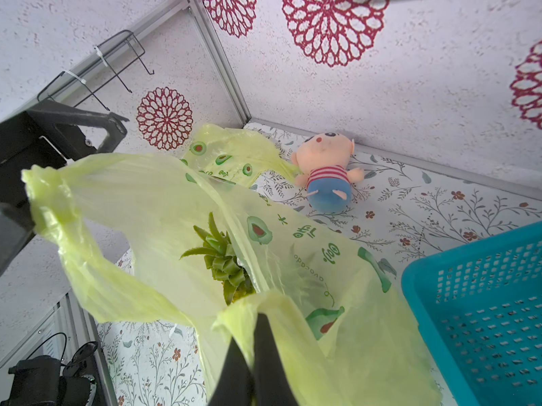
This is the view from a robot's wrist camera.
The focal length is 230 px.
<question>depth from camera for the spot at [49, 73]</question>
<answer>I'd say 445 millimetres.</answer>
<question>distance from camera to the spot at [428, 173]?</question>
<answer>Estimated at 480 millimetres.</answer>
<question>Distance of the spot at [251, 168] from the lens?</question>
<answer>I'd estimate 656 millimetres.</answer>
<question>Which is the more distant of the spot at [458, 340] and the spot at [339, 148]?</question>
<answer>Farther: the spot at [339, 148]</answer>
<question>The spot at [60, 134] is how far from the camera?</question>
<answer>That's 175 millimetres.</answer>
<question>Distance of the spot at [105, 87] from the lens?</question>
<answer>Somewhere near 521 millimetres.</answer>
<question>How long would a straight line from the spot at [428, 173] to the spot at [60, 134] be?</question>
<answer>Straight line: 575 millimetres.</answer>
